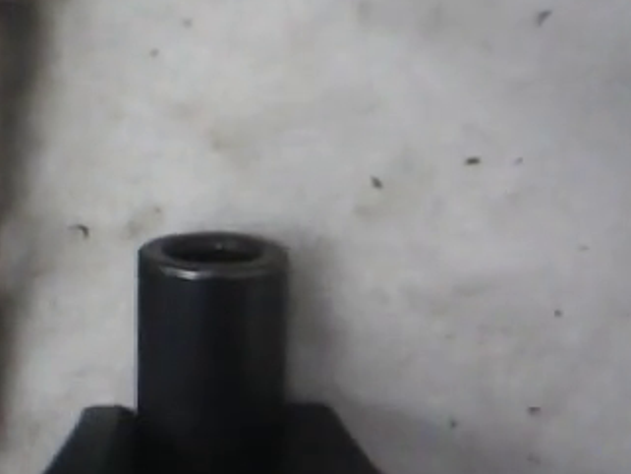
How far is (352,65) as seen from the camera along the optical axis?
112 mm

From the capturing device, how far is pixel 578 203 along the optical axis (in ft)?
0.36

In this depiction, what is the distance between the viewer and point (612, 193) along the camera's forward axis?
0.11 meters

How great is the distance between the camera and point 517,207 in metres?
0.11

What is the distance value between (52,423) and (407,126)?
0.06 meters

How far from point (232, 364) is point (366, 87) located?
0.04m

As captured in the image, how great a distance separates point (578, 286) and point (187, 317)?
44 millimetres

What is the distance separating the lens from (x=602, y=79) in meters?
0.11

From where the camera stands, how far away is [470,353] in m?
0.12

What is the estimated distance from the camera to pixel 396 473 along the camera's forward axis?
0.399 ft

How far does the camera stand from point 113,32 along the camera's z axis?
0.12 metres

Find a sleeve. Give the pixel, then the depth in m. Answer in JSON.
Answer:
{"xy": [209, 339], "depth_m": 0.104}

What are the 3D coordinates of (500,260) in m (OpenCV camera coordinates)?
(0.021, 0.003, 0.114)

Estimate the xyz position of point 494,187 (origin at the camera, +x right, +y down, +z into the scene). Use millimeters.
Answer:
(20, -6, 112)

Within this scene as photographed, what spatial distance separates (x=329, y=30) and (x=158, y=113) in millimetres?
23
